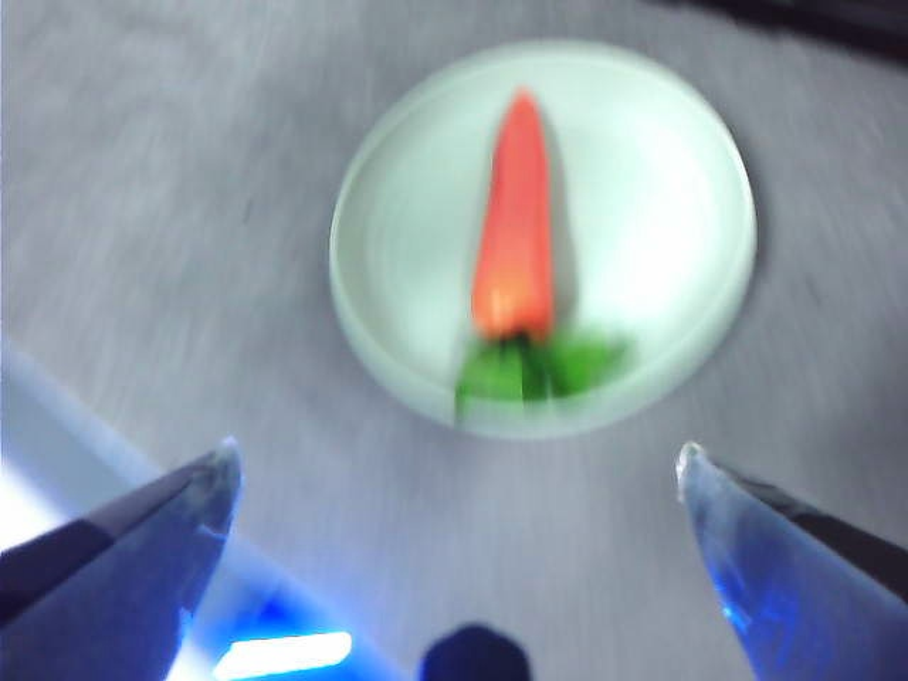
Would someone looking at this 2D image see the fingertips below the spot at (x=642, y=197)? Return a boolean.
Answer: True
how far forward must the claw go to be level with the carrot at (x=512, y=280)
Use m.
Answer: About 0.156 m
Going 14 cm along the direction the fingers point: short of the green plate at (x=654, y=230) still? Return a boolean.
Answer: True
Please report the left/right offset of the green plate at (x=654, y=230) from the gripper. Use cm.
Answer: Right 9.3 cm
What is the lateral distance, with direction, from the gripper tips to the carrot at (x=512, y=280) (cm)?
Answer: Right 2.1 cm
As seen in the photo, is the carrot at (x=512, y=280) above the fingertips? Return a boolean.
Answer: True
